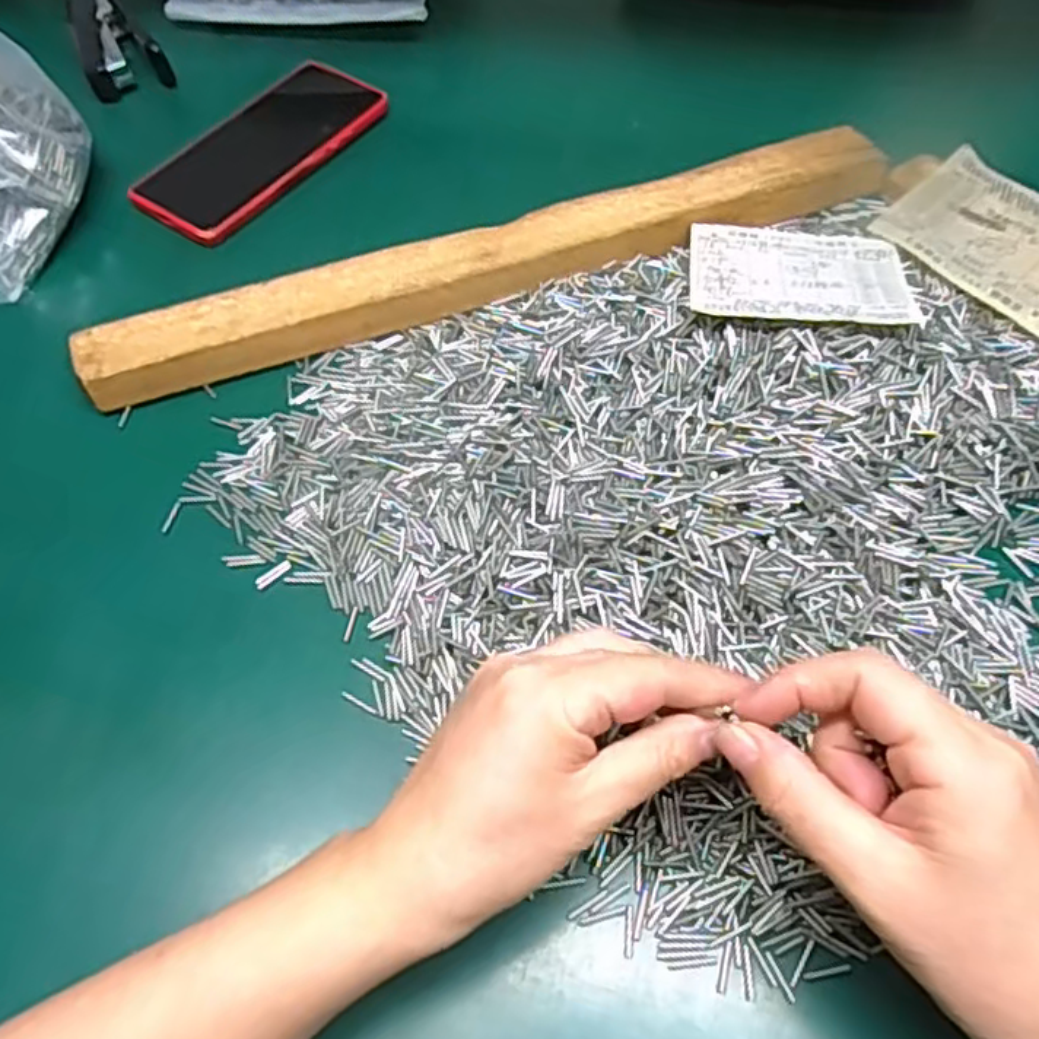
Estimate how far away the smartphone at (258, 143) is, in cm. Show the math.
Edges: (164, 223), (358, 79)
Real span parallel to the image plane ~ 15.4 cm
Span in the image = sqrt((358 - 164)**2 + (223 - 79)**2) = 242 px
Focal length ~ 870 px
Distance from the camera = focal length * real span / span in the image = 870 * 15.4 / 242 = 55.4 cm
